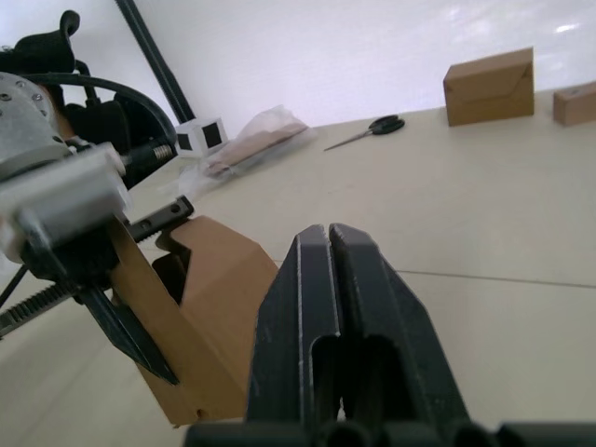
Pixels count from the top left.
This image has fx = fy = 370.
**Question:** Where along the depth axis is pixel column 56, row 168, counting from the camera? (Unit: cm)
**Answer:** 14.0 centimetres

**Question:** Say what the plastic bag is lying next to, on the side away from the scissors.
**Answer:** It is next to a small white cube with black square markings.

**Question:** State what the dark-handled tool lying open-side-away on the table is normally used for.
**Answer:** Cutting things such as paper or tape.

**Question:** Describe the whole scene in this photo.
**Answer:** Dark gripper fingers reach over a pale tabletop, while another robot arm at the left holds a brown cardboard piece. Farther back are a pair of scissors, a clear plastic bag with something brown in it, a small black-and-white cube and two small brown boxes. The background is a plain white surface.

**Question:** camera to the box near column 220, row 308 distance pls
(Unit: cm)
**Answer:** 14.3 centimetres

